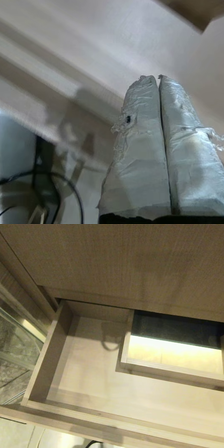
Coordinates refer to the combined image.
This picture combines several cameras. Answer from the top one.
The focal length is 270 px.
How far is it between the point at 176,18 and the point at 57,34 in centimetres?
17.1

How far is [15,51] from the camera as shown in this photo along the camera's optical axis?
313 mm

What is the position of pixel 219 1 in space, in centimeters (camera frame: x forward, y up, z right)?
(27.6, 11.8, 11.5)

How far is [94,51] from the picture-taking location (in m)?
0.392

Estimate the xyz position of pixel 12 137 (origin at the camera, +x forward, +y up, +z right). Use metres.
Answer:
(0.447, -0.040, -0.156)

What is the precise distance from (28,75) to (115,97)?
14.2cm

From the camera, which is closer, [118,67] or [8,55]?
[8,55]

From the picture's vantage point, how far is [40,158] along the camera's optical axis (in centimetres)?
48.0

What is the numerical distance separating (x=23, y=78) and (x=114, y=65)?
15.5cm

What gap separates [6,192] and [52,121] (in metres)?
0.273

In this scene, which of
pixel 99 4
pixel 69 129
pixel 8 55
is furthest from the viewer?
pixel 99 4

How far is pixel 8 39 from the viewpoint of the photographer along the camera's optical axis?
1.282ft

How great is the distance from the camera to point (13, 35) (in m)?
0.390

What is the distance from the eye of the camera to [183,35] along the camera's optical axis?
0.384 meters

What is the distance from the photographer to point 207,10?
31.6cm

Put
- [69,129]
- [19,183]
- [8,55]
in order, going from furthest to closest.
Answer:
[19,183] → [8,55] → [69,129]

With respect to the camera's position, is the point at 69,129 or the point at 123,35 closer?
the point at 69,129

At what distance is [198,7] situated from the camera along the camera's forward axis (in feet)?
1.066

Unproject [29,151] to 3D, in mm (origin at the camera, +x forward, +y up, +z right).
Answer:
(462, -64, -133)

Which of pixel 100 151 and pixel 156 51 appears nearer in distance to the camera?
pixel 100 151

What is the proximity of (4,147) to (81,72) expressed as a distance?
0.575ft

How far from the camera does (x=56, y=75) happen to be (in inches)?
12.58

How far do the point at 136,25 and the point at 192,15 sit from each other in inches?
3.15
